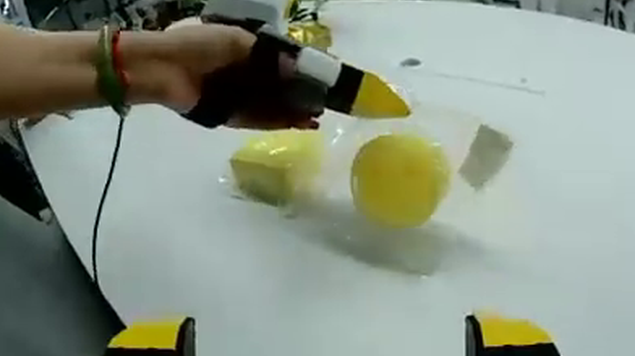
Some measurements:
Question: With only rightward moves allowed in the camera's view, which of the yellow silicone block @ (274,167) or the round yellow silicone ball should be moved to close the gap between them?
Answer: The yellow silicone block

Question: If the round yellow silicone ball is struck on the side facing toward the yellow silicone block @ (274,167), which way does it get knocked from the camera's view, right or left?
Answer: Right

